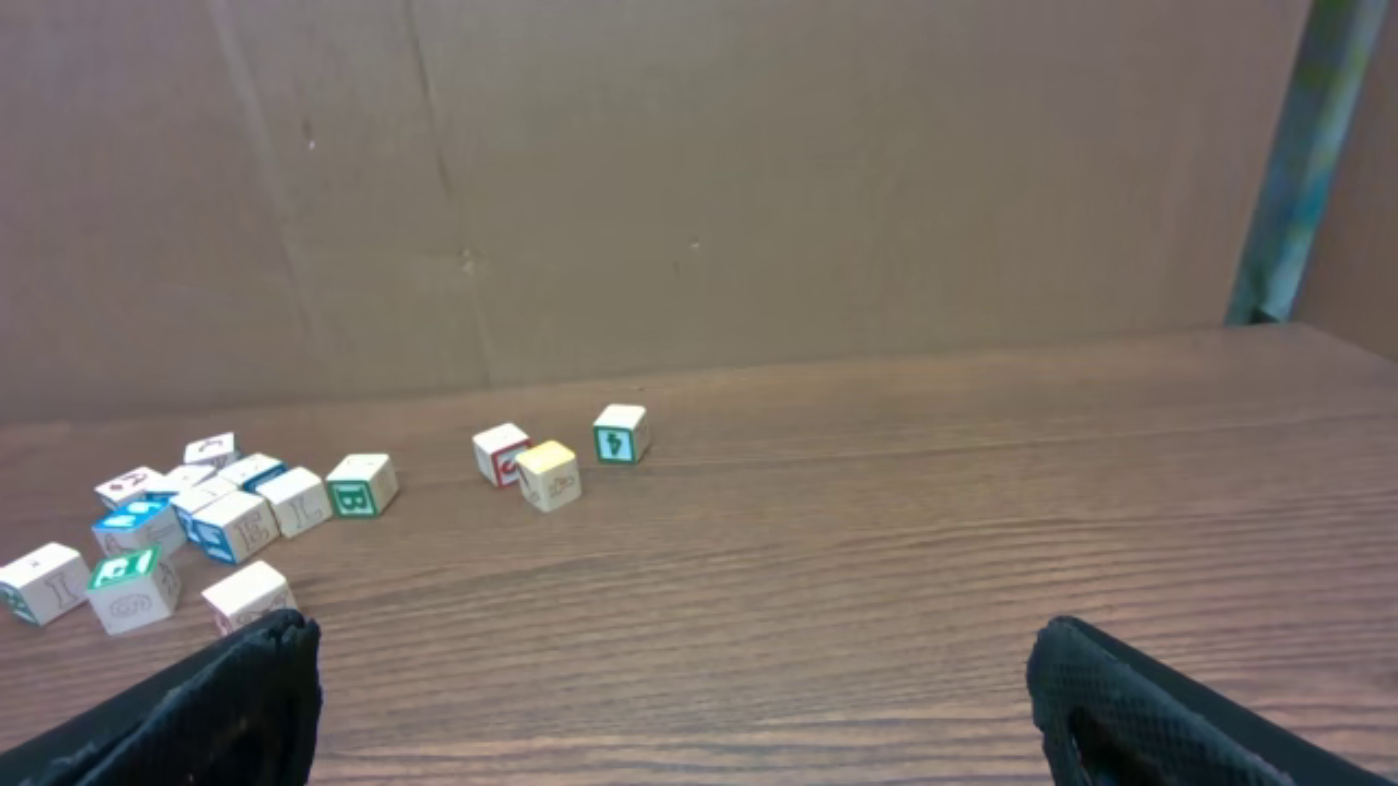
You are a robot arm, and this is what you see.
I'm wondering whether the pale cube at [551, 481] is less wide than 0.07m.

Yes.

